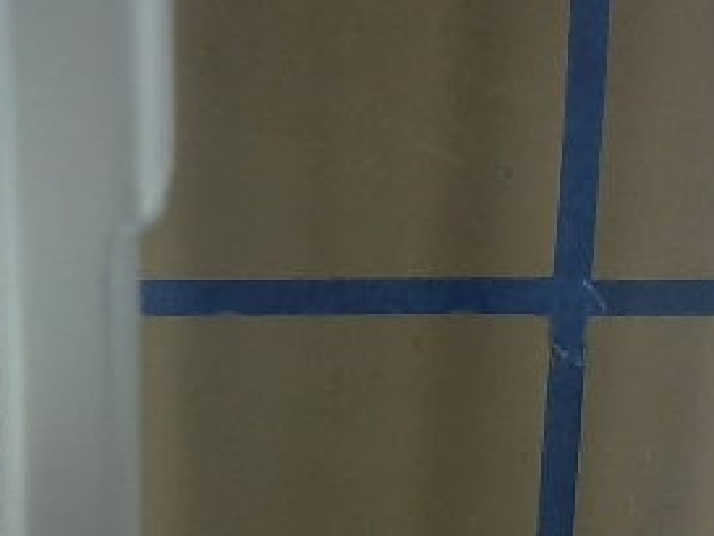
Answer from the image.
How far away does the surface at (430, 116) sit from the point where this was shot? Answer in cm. roughly 30.2 centimetres
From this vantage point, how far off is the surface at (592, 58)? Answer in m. roughly 0.302 metres
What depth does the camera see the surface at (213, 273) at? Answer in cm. roughly 30.8 centimetres
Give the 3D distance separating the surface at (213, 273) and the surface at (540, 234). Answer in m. roughly 0.083 metres
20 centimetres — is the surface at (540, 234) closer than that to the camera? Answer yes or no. no
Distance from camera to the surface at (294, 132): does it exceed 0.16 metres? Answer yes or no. yes
